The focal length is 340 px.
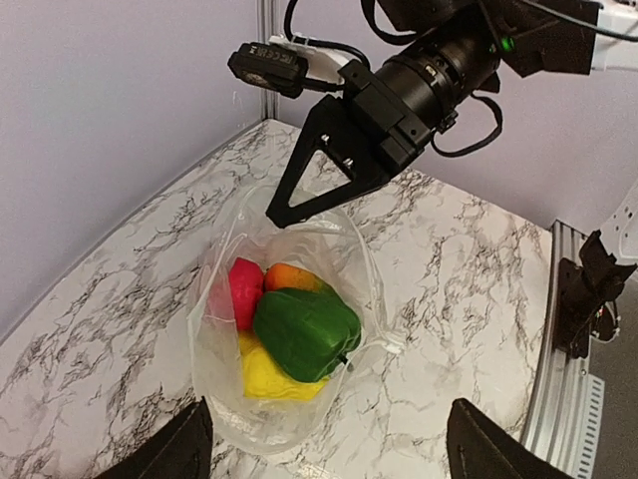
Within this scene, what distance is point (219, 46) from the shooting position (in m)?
0.58

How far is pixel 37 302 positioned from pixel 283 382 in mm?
469

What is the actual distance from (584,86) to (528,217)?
30.8cm

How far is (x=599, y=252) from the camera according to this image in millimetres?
361

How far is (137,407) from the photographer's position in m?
0.34

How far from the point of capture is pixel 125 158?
1.669 ft

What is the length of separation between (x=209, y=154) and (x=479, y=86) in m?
0.61

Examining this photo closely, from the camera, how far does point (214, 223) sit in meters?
0.54

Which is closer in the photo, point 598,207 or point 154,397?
point 154,397

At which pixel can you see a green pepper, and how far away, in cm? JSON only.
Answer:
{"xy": [306, 330], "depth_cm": 25.2}

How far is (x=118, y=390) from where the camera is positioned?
13.63 inches

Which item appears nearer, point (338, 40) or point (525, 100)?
point (525, 100)

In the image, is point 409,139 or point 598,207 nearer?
point 409,139

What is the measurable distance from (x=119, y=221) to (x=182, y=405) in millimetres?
375

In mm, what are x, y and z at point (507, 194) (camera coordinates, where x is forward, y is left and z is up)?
(633, -385, 110)

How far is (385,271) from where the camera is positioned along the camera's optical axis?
19.49 inches

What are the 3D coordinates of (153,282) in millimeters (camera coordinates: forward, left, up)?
(457, 258, -55)

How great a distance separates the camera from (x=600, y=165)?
47.8cm
